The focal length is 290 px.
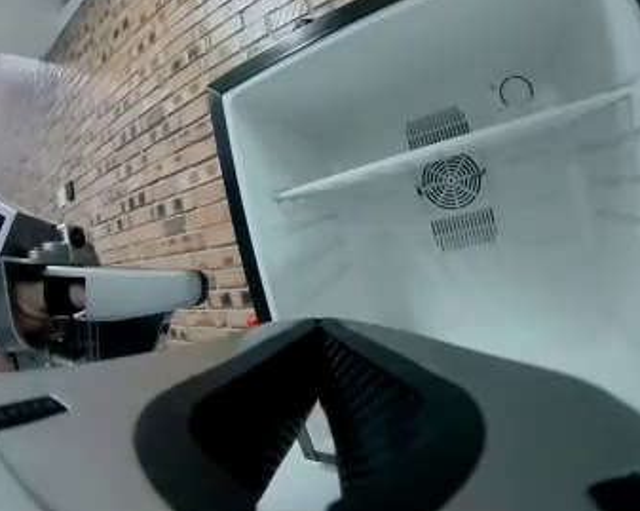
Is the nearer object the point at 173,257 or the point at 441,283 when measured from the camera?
the point at 441,283

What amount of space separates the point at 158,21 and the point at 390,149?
953 millimetres

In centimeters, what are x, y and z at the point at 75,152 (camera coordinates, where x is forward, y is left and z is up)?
(108.0, 120.7, 42.0)

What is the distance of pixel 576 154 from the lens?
27.6cm

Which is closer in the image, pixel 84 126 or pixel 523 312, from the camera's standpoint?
pixel 523 312

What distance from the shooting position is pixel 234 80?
246 mm

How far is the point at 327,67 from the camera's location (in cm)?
23.4

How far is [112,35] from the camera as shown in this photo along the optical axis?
2.606ft

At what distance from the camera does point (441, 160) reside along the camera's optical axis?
14.03 inches

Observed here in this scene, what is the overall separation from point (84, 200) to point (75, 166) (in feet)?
0.647

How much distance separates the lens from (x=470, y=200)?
1.182 feet

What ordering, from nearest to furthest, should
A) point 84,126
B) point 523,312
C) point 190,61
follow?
point 523,312 < point 190,61 < point 84,126

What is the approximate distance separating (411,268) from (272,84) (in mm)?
321

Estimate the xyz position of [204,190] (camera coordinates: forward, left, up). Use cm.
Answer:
(74.9, 32.4, 16.8)

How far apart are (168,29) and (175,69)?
6.64 inches

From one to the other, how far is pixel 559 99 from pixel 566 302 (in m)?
0.273

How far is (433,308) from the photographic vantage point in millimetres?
430

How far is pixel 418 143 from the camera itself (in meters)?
0.371

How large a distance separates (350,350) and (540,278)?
383 mm

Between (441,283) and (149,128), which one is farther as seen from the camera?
(149,128)

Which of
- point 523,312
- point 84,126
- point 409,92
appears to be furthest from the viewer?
point 84,126

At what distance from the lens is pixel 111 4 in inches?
30.38

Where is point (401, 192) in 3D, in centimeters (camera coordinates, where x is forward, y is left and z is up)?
(40.0, -11.9, 8.7)
